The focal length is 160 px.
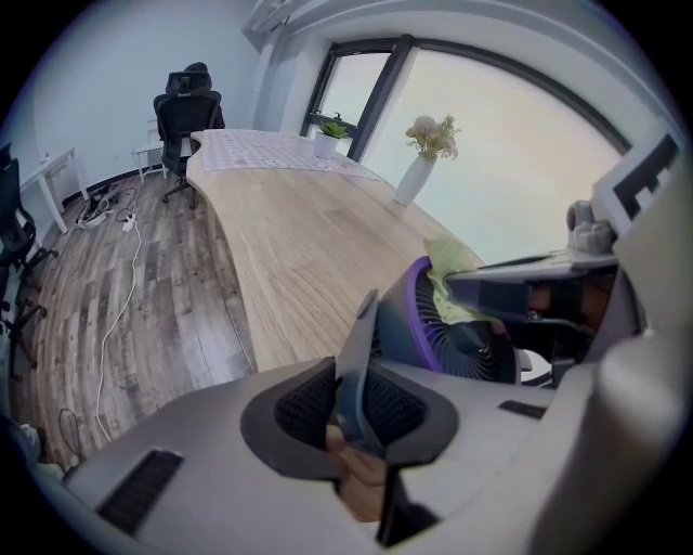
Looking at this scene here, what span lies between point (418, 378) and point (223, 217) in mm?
302

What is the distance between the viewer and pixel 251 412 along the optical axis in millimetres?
47

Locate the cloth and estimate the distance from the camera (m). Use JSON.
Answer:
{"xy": [455, 266], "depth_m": 0.129}

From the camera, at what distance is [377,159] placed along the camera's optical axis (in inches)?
45.19

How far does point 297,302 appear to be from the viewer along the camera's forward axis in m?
0.17

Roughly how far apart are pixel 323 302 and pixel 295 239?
110mm

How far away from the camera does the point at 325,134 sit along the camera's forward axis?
0.54 m

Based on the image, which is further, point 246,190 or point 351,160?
point 351,160

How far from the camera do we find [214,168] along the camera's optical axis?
0.975 ft

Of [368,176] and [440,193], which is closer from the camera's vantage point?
[368,176]

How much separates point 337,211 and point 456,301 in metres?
0.28

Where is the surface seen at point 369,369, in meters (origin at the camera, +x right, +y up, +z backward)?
(0.015, -0.057, -0.094)

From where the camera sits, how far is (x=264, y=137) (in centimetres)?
64.4

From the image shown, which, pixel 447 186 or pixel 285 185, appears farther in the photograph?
pixel 447 186

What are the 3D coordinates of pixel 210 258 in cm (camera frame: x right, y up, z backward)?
(-92.7, 13.4, -93.9)

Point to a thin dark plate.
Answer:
(357, 352)

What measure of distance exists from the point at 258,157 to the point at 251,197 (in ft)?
0.95

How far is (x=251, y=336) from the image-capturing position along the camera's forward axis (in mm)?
134

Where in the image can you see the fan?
(461, 332)

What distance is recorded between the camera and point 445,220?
89.8 cm
